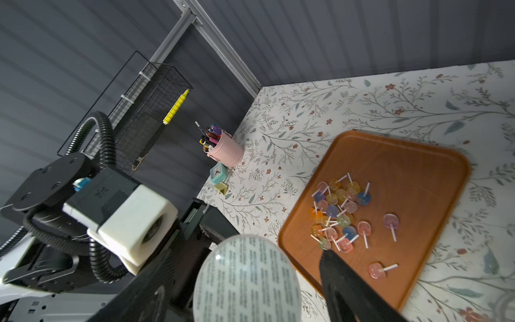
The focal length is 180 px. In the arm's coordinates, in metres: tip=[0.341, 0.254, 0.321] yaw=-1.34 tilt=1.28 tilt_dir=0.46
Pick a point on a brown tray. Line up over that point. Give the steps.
Brown tray: pixel (417, 175)
Going straight down, the gripper lands at: (251, 261)
Offset right in the picture ≈ 0.142 m
Offset up in the picture ≈ 0.162 m
Picture right, in the arm's axes = (cos(yaw), sin(yaw)) = (cos(-1.34), sin(-1.34)) = (0.229, -0.973)
Picture up, in the arm's axes = (-sin(yaw), cos(yaw)) = (0.973, 0.229)
Move = offset right * picture right + offset up * picture up = 0.142 * (0.229, -0.973) + 0.162 * (0.973, 0.229) = (0.190, -0.101) m
Target = tip + move = (0.341, 0.254) + (0.190, -0.101) = (0.531, 0.153) m
Distance to move = sqrt(0.190^2 + (-0.101)^2) = 0.215 m
Lined up before the move (within 0.02 m)? 0.215 >= 0.02, so no
